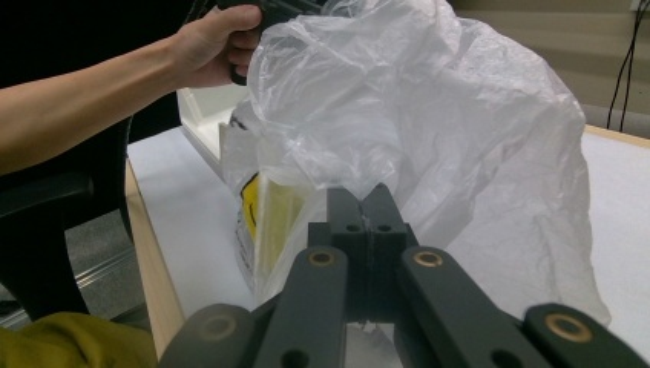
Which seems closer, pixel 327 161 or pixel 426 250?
pixel 426 250

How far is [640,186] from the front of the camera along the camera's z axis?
33.5 cm

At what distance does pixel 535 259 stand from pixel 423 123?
76 millimetres

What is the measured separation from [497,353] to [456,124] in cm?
11.6

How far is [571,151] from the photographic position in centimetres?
15.0

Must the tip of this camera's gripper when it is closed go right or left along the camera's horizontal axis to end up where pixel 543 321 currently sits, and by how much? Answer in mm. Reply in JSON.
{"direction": "right", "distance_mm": 28}

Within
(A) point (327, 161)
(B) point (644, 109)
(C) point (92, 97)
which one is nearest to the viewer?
(A) point (327, 161)

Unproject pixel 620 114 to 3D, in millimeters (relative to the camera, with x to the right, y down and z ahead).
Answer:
(1103, -259, 1233)

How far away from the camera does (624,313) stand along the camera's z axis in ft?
0.774

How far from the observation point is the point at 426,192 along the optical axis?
14.0 centimetres

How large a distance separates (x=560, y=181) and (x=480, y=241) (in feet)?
0.147

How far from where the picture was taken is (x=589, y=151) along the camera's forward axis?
15.54 inches

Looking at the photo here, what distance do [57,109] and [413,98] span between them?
1.252 ft

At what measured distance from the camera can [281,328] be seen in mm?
53

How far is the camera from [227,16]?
0.301 metres

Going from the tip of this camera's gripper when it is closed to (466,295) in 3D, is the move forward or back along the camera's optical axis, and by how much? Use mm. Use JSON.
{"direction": "back", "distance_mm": 53}

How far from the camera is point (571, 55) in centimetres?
126.3

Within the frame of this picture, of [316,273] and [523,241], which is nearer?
[316,273]

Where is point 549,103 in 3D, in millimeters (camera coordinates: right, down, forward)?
(97, -35, 142)

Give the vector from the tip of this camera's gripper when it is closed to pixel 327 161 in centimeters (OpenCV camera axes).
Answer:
(-0.8, -1.5, 2.3)

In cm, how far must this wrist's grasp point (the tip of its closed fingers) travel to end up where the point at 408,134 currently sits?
5.4

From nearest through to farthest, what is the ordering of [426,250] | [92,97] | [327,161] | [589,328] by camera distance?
[589,328]
[426,250]
[327,161]
[92,97]

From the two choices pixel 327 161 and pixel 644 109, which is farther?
pixel 644 109

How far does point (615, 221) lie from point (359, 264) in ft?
1.122

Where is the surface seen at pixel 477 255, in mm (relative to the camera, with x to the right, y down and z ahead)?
(67, 32, 146)

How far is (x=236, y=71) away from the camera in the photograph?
0.377m

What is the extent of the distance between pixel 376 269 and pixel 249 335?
1.51 inches
